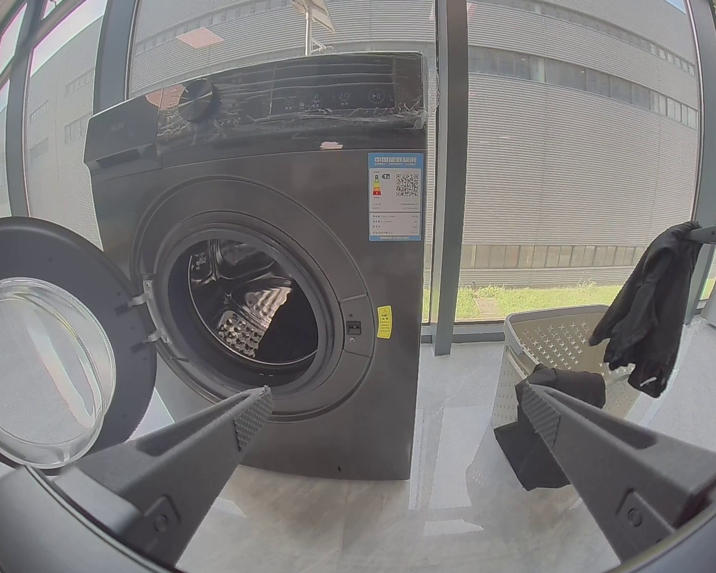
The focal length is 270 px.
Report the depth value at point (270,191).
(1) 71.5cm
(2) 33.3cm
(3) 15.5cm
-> 2
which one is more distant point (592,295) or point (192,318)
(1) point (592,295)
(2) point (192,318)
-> 1
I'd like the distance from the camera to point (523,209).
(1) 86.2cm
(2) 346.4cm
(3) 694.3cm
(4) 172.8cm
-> 1
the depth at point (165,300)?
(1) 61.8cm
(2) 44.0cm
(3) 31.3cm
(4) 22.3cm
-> 2
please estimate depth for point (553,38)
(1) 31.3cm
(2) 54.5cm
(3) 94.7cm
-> 2
